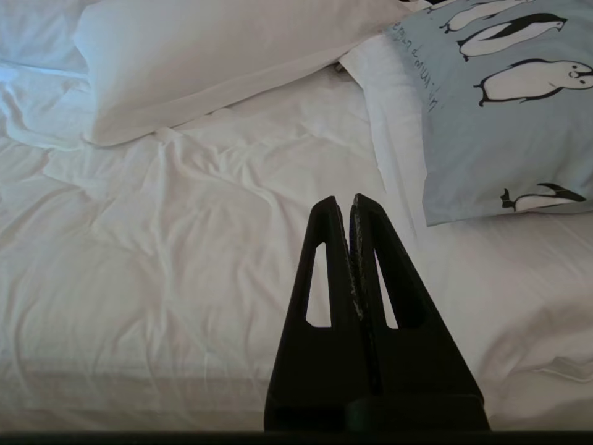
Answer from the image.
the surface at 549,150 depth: 380 mm
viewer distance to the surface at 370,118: 784 mm
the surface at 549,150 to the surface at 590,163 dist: 44 mm
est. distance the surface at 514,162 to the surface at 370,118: 433 mm
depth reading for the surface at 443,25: 622 mm
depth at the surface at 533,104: 393 mm
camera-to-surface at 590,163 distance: 380 mm
